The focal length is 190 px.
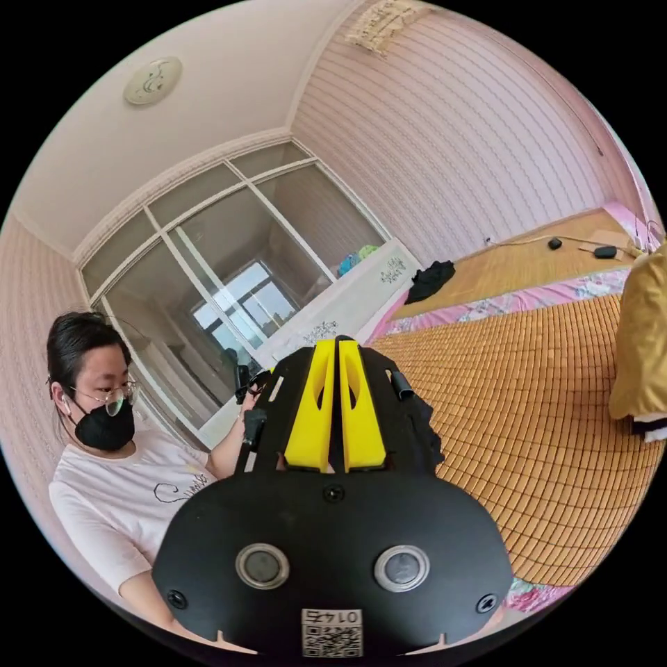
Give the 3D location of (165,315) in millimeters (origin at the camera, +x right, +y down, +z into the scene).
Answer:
(-1305, -190, 1156)

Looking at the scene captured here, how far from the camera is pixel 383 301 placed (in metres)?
1.689

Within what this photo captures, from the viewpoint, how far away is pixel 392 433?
2.55 inches

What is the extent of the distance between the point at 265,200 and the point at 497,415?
2.124 metres

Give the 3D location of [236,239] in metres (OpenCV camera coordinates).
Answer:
(-0.814, -0.834, 1.377)

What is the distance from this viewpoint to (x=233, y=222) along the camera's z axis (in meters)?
1.362

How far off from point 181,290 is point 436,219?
222.6cm

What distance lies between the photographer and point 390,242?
180.7 centimetres

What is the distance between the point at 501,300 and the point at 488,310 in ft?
0.290

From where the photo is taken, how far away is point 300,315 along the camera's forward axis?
1.443m

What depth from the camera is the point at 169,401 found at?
109.1cm

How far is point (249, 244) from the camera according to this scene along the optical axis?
1.419 metres

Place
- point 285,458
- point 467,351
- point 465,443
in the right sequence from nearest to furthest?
1. point 285,458
2. point 465,443
3. point 467,351

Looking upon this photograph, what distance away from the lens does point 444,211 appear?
4.325 feet

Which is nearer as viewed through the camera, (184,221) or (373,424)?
(373,424)

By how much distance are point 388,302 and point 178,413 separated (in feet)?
6.440

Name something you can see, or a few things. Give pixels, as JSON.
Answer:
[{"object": "black long sleeve", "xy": [425, 429]}, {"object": "golden cloth", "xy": [643, 347]}, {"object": "bed", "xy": [549, 417]}, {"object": "person", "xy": [104, 445]}]

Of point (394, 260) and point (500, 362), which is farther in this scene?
point (394, 260)
